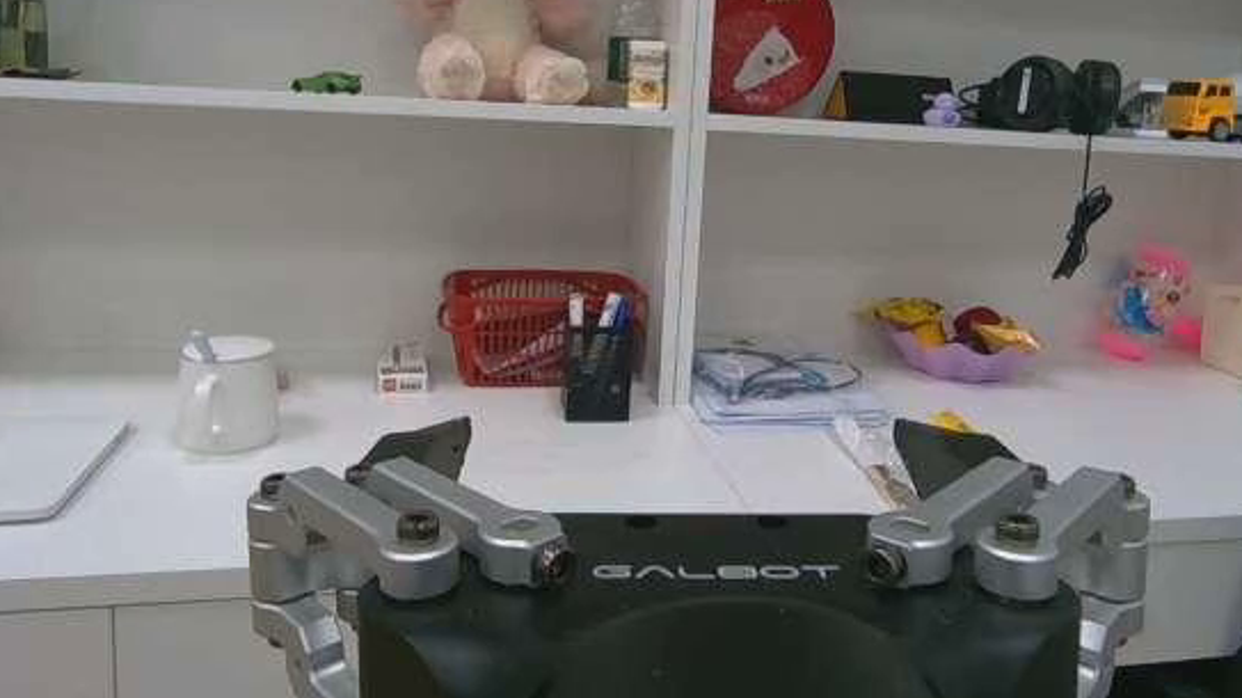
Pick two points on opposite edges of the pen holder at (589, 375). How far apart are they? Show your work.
True size ≈ 7.0 cm
Edge pixels: (566, 374), (630, 378)
Apparent size = √((630 - 566)² + (378 - 374)²) = 64 px
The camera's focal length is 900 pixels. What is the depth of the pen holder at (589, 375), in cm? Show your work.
Distance from the camera = focal length × true size / apparent size = 900 × 7.0 / 64 = 98.4 cm
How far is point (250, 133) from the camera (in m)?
1.144
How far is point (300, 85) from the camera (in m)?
0.993
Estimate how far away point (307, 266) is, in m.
1.183
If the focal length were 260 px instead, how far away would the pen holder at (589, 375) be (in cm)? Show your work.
Distance from the camera = focal length × true size / apparent size = 260 × 7.0 / 64 = 28.4 cm
